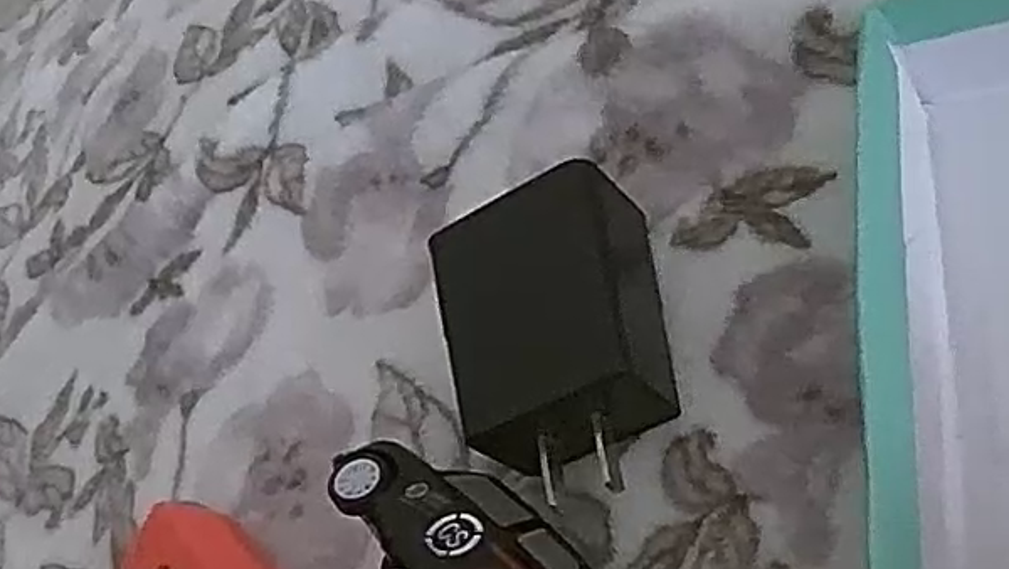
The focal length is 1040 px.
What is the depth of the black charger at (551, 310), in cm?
21.6
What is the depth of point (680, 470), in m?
0.204
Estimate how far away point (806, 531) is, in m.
0.186
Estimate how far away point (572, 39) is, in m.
0.254
